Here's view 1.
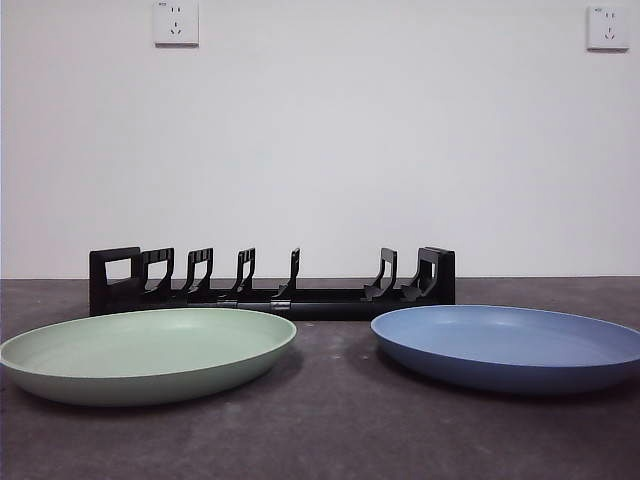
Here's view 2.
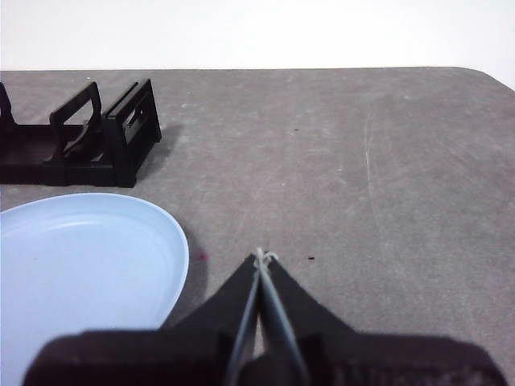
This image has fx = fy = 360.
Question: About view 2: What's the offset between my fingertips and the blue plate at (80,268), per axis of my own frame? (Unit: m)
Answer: To get to the blue plate at (80,268): 0.143 meters left, 0.087 meters down and 0.128 meters forward.

